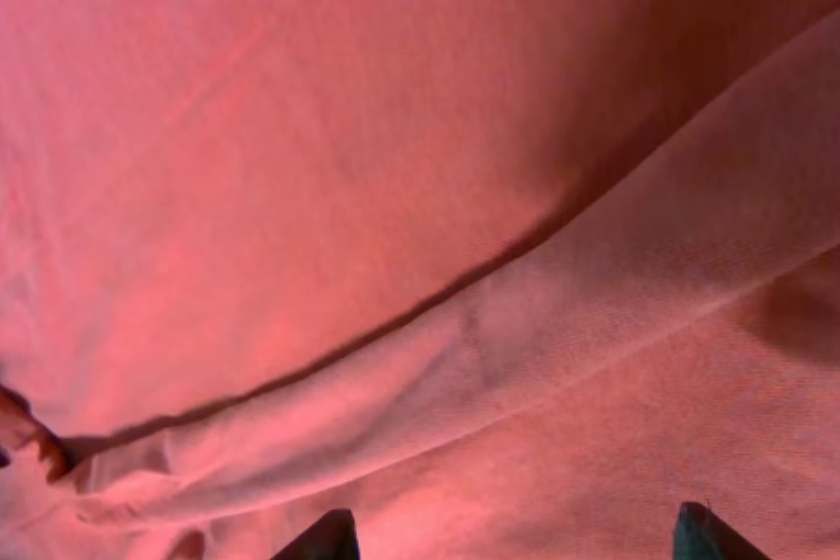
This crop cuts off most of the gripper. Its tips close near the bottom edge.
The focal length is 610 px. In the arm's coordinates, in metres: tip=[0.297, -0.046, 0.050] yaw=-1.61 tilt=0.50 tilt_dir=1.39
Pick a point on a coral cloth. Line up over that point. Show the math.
Coral cloth: at (503, 273)
Going straight down, the gripper lands at: (635, 400)
Error right in the image: about -0.034 m
Error up in the image: about 0.028 m
Image right, in the arm's axes = (cos(yaw), sin(yaw)) = (cos(-1.61), sin(-1.61)) = (-0.039, -0.999)
Image up, in the arm's axes = (-sin(yaw), cos(yaw)) = (0.999, -0.039)
Move = error right * image right + error up * image up = -0.034 * (-0.039, -0.999) + 0.028 * (0.999, -0.039) = (0.029, 0.033) m
Goal = tip + move = (0.297, -0.046) + (0.029, 0.033) = (0.326, -0.013) m
Length of the move = sqrt(0.029^2 + 0.033^2) = 0.044 m
Already lined up (within 0.02 m)? 0.044 >= 0.02, so no
